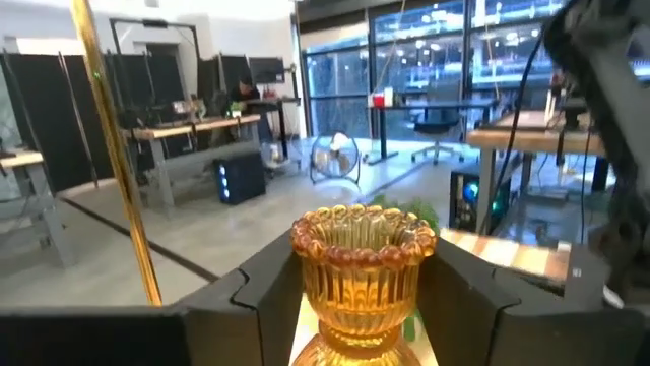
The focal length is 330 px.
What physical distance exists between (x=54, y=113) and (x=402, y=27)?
4.36m

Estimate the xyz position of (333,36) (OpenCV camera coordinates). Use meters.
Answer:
(0.094, -2.207, 4.801)

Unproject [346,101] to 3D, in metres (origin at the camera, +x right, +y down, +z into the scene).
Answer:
(0.292, -1.277, 4.907)

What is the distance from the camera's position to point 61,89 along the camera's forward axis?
381.8 cm

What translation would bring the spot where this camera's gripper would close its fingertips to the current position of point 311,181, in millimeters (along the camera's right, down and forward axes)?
(-197, -83, 3763)

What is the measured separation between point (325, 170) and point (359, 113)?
1414 millimetres

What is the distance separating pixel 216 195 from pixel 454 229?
2.52 m

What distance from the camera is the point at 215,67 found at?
3621 millimetres

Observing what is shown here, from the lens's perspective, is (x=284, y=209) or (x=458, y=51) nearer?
(x=284, y=209)

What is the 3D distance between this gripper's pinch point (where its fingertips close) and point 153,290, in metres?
0.12

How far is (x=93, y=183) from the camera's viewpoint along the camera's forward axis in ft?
13.58

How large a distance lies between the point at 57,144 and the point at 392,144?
13.640 ft

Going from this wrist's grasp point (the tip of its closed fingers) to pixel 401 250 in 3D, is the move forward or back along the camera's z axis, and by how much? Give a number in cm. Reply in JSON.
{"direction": "back", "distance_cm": 2.4}

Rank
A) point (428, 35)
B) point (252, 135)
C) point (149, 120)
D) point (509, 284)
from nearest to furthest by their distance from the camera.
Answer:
point (509, 284) < point (149, 120) < point (252, 135) < point (428, 35)

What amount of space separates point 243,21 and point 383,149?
101.38 inches

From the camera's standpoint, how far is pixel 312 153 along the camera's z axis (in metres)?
3.90

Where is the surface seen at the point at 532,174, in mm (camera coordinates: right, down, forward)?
(1783, -109, 2833)

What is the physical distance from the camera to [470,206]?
85.57 inches

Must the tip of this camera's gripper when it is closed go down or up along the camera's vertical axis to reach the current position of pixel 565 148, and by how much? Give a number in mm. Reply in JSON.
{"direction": "up", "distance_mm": 176}

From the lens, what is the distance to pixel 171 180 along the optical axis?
318.9 cm

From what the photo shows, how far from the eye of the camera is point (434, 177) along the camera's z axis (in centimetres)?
363.0

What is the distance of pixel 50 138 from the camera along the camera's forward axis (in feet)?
12.48

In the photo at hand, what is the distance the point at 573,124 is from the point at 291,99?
10.207 feet

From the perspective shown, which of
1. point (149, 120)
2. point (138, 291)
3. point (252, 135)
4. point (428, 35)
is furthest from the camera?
point (428, 35)

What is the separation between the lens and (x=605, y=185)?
2389 millimetres

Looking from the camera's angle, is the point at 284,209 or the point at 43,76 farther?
the point at 43,76
